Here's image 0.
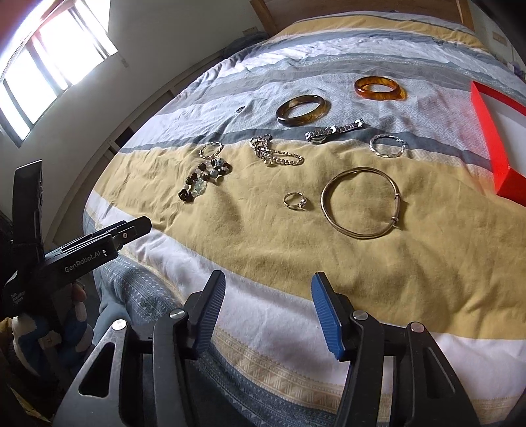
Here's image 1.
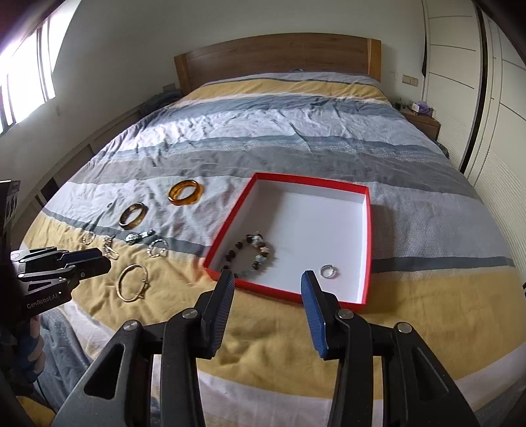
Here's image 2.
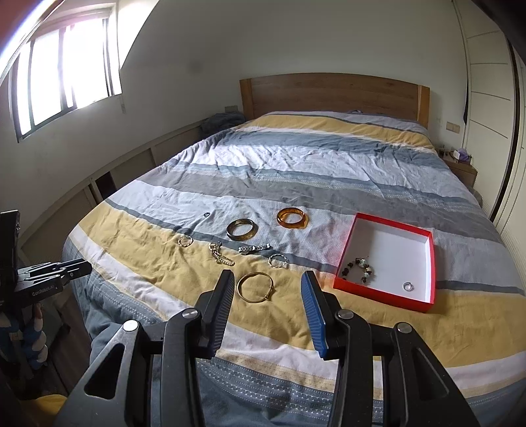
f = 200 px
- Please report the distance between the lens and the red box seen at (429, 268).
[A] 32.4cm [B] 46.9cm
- [A]
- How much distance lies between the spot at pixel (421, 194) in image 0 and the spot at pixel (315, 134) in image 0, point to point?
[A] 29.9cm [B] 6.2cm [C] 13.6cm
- [C]
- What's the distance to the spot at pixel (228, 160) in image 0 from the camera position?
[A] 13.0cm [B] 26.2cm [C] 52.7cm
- [B]
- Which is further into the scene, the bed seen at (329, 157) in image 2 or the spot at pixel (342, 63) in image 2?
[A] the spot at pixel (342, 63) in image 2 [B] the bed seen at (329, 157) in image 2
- [A]
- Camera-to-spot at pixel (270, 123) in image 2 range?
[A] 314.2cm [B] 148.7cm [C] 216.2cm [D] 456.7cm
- [B]
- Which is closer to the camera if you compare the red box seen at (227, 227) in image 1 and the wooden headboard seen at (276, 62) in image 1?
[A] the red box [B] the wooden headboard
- [A]
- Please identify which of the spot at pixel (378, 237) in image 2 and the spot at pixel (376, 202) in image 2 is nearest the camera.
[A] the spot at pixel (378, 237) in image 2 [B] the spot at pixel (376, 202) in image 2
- [A]
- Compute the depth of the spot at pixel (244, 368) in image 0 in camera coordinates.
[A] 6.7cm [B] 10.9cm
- [B]
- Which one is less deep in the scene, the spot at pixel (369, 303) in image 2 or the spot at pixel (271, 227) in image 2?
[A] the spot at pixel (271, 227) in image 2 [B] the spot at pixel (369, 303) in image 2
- [B]
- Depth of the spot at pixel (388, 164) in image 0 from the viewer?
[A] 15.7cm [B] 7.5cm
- [A]
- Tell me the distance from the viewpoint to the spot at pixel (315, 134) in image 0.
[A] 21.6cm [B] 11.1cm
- [A]
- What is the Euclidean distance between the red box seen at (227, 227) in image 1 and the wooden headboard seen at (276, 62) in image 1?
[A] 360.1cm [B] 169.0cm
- [B]
